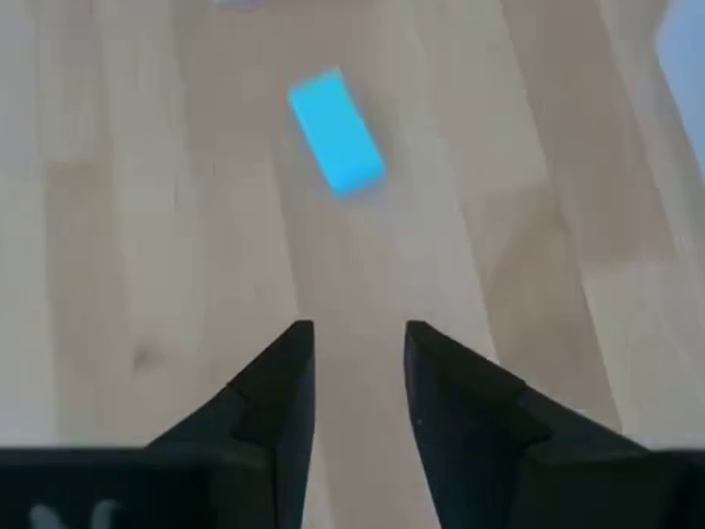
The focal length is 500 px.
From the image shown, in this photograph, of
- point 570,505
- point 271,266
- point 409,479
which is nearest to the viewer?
point 570,505

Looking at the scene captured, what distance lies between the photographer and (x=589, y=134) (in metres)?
0.266

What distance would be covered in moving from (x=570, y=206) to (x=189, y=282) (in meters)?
0.201

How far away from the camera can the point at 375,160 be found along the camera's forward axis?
0.253m

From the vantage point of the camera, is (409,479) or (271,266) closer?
(409,479)

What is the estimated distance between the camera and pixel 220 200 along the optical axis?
0.271 meters

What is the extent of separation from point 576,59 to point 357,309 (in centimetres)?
17.7

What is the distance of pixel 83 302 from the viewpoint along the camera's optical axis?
26.5 cm

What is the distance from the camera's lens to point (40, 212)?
0.278 meters

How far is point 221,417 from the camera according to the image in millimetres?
64

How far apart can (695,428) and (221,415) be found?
0.817ft

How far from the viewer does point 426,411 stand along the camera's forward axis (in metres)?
0.094

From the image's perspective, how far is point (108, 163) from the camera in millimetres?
280

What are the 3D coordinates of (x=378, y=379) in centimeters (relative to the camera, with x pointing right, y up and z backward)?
(1.2, -5.7, -24.9)

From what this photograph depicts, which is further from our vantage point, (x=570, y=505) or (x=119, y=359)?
(x=119, y=359)

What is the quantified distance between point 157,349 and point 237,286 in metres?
0.054

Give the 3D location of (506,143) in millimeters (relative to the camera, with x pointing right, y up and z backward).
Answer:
(79, 63, -268)
